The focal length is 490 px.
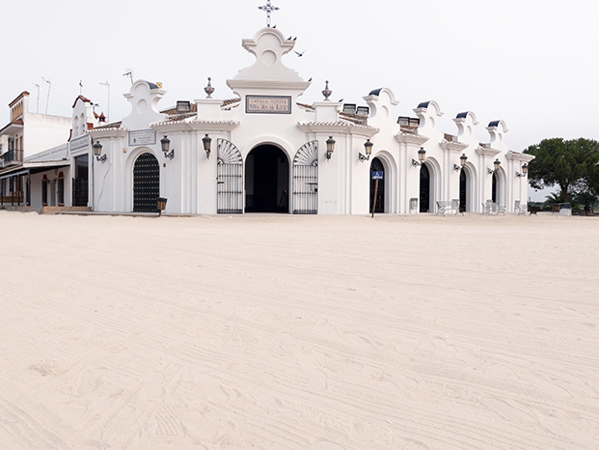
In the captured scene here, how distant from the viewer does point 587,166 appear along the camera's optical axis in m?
40.8

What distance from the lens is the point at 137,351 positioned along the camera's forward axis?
3739 millimetres

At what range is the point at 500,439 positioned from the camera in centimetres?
261

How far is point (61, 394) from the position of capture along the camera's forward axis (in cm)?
297

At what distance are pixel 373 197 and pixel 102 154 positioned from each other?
556 inches

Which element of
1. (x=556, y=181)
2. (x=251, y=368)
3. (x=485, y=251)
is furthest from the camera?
(x=556, y=181)

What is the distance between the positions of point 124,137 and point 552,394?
24109 mm

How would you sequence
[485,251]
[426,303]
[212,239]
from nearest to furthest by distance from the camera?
1. [426,303]
2. [485,251]
3. [212,239]

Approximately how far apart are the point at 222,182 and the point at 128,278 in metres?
15.3

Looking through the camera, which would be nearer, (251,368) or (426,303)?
(251,368)

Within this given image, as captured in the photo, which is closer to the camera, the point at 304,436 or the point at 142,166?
the point at 304,436

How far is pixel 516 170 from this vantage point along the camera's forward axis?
3548cm

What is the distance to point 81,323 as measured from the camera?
174 inches

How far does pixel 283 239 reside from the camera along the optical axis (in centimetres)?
1202

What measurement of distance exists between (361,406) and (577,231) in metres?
16.1

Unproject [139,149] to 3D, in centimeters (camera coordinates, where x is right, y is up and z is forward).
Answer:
(-793, 376, 2353)

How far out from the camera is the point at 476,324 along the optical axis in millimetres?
4550

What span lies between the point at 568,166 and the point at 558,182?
1.97m

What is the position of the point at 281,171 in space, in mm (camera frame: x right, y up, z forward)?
(-1082, 3008, 27010)

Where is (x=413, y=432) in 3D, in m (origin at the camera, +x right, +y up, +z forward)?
(0.59, -1.09, 2.65)

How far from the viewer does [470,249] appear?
10114 mm

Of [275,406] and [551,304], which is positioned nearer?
[275,406]

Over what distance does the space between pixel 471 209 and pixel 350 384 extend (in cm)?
3052
